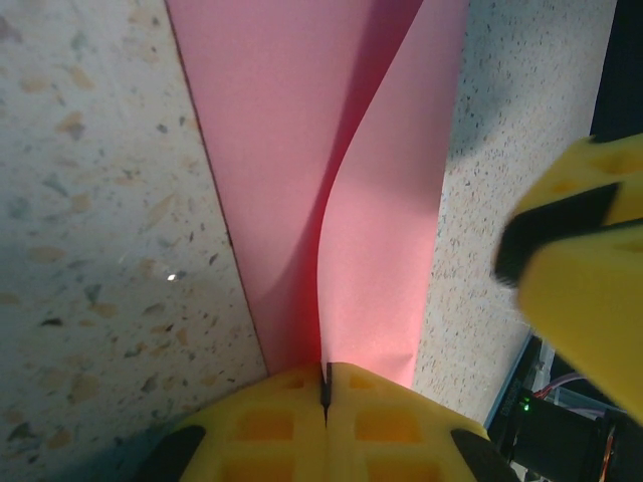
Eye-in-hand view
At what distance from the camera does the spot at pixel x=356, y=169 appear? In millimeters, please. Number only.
90

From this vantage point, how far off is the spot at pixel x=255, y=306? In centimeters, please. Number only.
7.5

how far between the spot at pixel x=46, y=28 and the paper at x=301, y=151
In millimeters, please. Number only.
43

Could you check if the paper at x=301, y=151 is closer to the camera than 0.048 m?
No.

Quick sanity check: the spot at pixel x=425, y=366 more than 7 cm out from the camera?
Yes.

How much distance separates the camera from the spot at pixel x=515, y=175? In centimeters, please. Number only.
21.4

